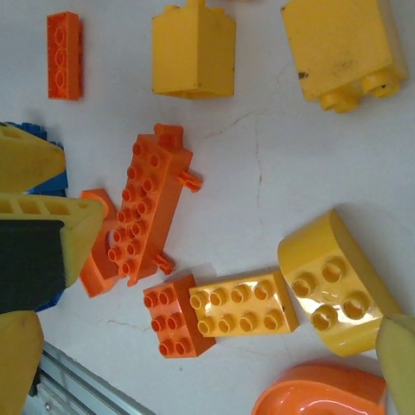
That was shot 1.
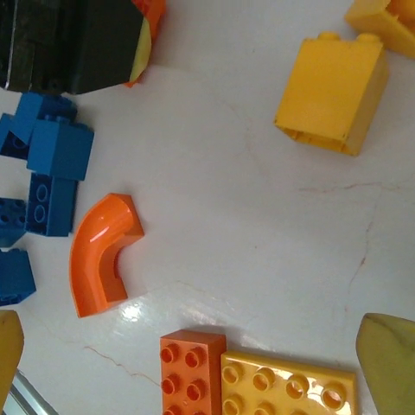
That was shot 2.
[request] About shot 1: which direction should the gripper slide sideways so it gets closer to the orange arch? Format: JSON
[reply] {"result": "right"}
